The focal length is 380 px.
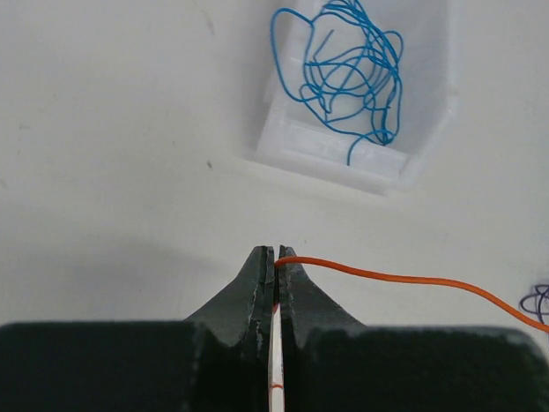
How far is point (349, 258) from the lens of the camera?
11.44 inches

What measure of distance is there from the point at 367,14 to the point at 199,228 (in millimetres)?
246

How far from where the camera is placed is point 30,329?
34 millimetres

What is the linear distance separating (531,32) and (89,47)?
0.45 metres

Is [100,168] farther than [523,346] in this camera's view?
Yes

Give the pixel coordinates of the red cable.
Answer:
(414, 278)

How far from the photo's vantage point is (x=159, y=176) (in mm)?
269

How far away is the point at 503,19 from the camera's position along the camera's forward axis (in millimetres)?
406

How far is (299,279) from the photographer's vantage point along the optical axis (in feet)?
0.35

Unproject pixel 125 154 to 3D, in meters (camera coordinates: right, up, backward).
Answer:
(-0.103, 0.035, -0.267)

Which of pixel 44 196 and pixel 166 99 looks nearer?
pixel 44 196

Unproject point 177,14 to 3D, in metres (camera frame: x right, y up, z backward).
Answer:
(-0.077, 0.152, -0.304)

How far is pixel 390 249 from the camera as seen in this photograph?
0.30 metres

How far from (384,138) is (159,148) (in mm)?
181

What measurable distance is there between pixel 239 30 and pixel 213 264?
0.628 feet

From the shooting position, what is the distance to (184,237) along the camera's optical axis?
26.3 cm

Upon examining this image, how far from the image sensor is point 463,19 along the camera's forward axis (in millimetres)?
389

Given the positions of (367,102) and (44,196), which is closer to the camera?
(44,196)
